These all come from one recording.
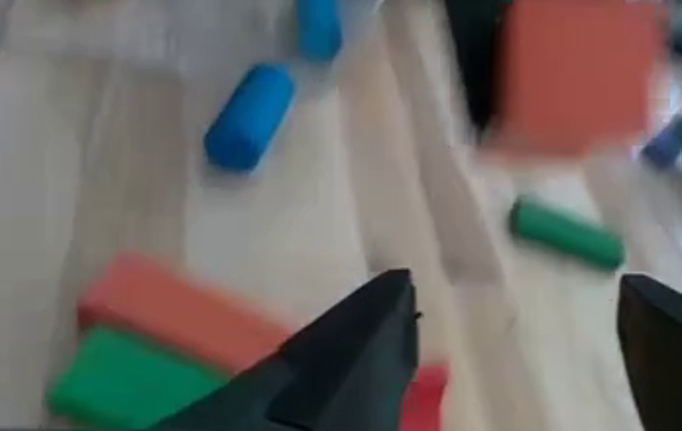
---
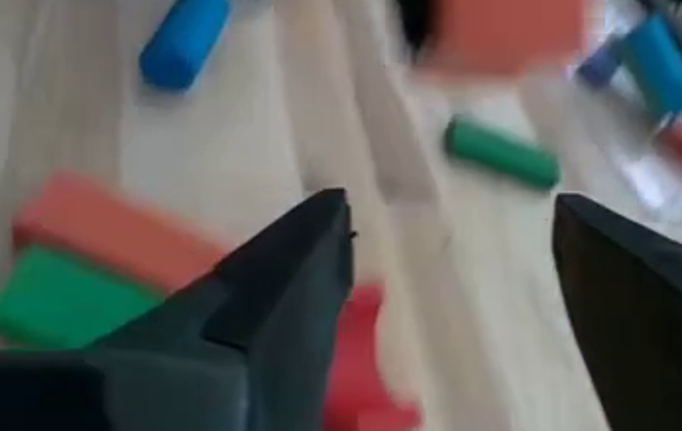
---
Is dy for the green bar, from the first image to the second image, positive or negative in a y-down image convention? Negative.
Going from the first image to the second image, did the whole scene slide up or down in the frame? Up.
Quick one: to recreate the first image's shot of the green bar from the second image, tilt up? Yes.
